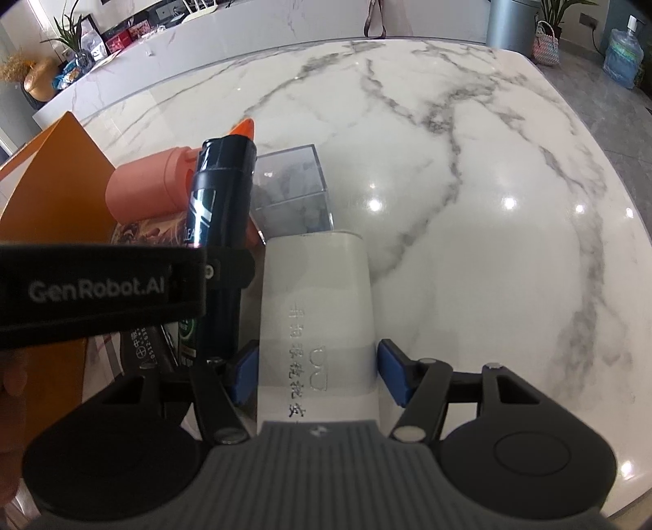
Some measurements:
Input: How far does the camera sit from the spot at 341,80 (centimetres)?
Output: 29.1 centimetres
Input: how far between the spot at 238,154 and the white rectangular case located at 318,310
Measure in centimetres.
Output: 8.5 centimetres
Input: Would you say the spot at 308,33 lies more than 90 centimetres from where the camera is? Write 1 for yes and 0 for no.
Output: 1
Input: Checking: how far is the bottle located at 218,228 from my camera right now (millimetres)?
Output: 136 millimetres
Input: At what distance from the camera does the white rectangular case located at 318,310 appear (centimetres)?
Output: 13.5 centimetres
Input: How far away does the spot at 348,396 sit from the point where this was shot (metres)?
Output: 0.119 metres
